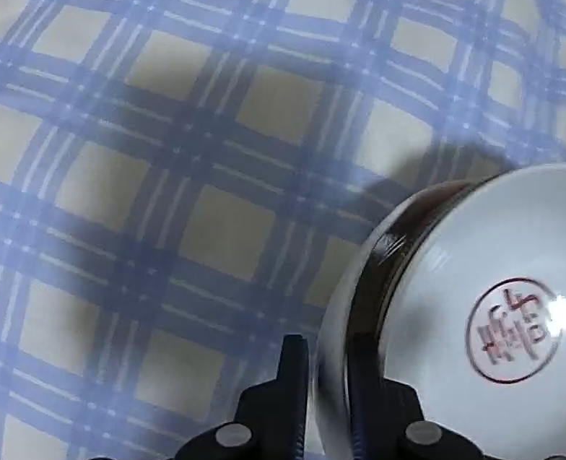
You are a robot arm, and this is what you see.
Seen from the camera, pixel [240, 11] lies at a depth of 18.1 cm.
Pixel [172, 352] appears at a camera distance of 15.6 cm.
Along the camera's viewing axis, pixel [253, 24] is 18.0 cm out.
